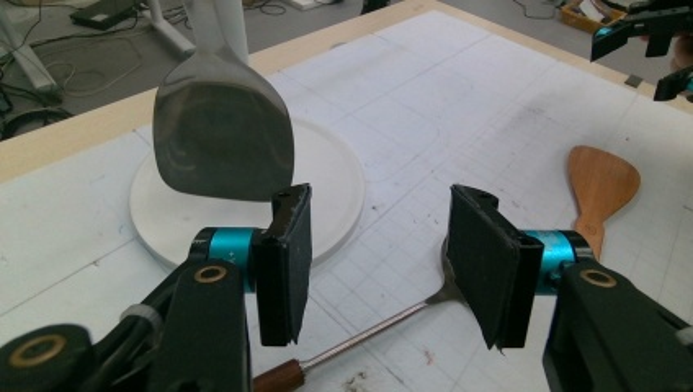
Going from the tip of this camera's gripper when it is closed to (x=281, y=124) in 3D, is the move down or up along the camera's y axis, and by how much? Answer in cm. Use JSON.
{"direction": "up", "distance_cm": 5.0}

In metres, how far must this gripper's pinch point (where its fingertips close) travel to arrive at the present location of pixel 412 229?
0.21

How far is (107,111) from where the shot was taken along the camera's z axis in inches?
16.38

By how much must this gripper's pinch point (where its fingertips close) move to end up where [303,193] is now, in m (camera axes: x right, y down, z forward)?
(-0.023, -0.007, -0.009)

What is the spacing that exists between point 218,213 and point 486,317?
256mm

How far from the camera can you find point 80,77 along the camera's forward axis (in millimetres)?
1482

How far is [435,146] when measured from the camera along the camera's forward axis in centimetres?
40.5

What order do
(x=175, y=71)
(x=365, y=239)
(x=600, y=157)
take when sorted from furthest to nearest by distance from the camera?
(x=600, y=157), (x=365, y=239), (x=175, y=71)

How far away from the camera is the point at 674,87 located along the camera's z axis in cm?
30.5

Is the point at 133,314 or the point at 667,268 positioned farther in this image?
the point at 667,268

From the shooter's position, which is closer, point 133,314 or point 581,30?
point 133,314

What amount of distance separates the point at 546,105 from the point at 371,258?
36.9 cm

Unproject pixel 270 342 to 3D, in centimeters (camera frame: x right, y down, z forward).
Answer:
(-1.7, 3.3, 7.9)

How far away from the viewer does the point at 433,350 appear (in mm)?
249

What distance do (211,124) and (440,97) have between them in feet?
1.13

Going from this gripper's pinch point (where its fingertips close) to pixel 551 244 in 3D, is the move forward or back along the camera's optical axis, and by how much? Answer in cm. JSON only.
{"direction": "back", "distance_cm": 3.5}

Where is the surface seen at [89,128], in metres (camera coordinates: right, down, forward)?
(-0.286, -0.074, 0.391)

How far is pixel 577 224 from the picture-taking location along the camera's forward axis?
33.5cm

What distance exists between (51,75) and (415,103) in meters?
1.70

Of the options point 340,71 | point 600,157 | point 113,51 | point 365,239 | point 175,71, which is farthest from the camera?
point 113,51

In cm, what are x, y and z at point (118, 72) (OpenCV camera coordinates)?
(-99.4, -53.2, 153.5)

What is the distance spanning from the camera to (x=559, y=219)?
0.35 m

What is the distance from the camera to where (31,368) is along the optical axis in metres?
0.05

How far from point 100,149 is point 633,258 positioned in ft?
1.70

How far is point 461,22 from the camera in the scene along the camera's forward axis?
0.66 m

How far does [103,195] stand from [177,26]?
1.90 meters

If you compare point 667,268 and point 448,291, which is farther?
point 667,268
